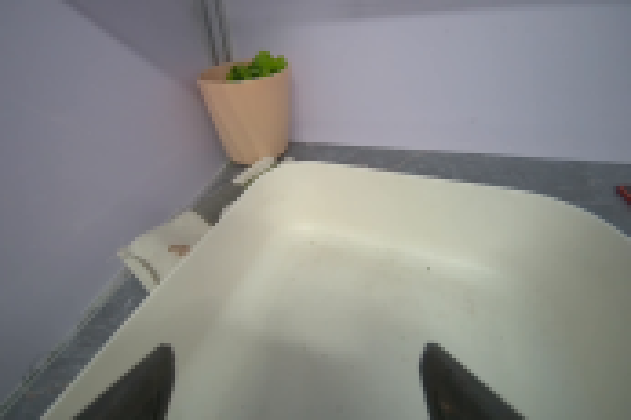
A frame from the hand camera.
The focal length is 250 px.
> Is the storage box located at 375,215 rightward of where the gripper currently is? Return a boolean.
True
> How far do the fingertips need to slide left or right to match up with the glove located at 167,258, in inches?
5 inches to the left.
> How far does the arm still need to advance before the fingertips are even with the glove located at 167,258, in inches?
About 6 inches.
